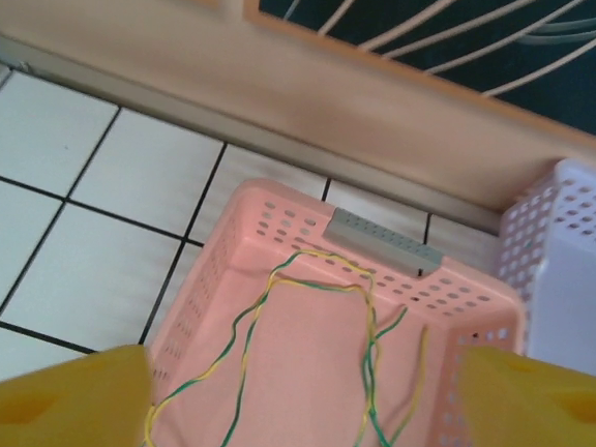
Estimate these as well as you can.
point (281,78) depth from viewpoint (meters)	0.339
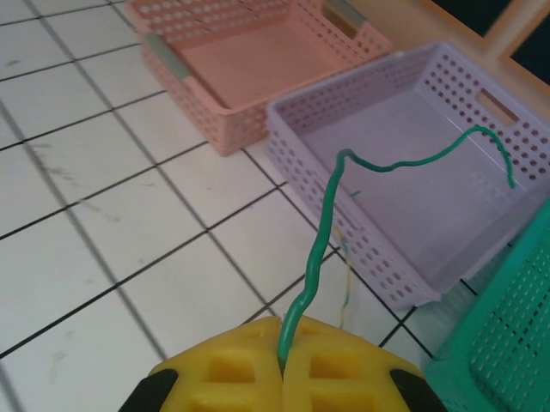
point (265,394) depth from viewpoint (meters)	0.056
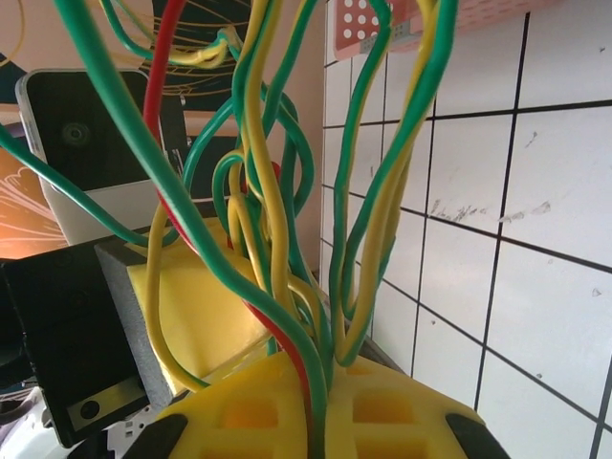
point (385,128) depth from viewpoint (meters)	0.468
